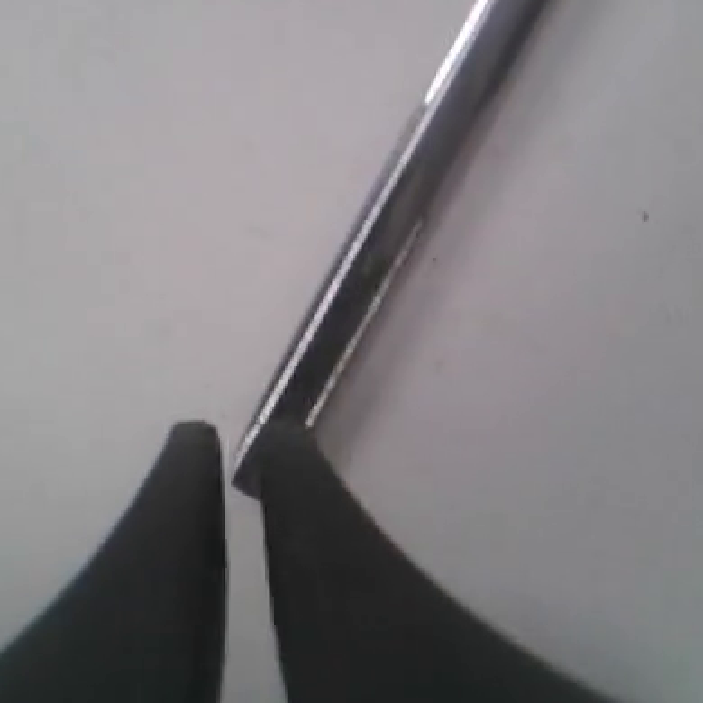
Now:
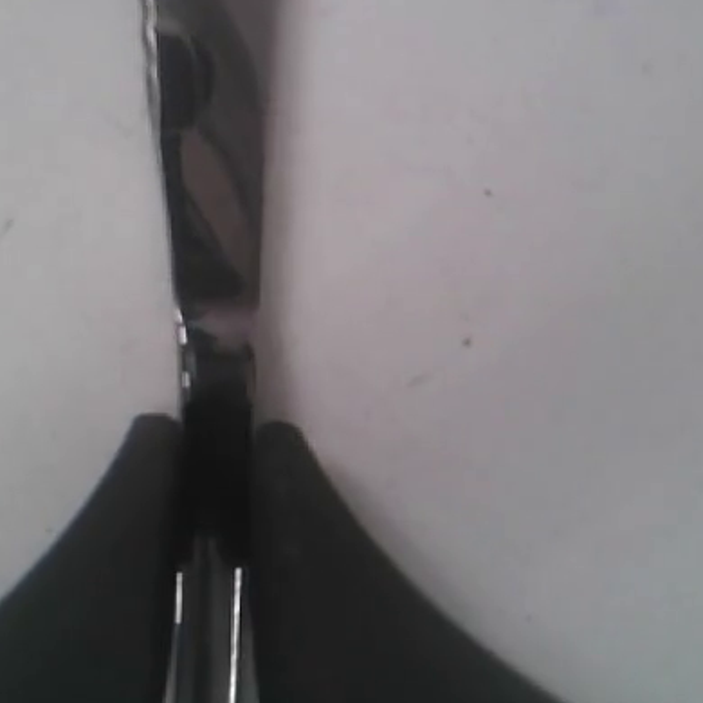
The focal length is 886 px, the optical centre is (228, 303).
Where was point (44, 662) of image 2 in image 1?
on the gripper
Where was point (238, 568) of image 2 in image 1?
on the gripper
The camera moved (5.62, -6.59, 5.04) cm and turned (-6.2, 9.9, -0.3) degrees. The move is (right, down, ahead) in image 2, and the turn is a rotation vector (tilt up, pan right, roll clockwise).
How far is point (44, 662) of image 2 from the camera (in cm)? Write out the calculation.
In image 1: it moves with the camera, so can't triangulate
Depth: about 7.2 cm
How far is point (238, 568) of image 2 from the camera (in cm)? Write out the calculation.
In image 1: it moves with the camera, so can't triangulate
Depth: about 9.6 cm
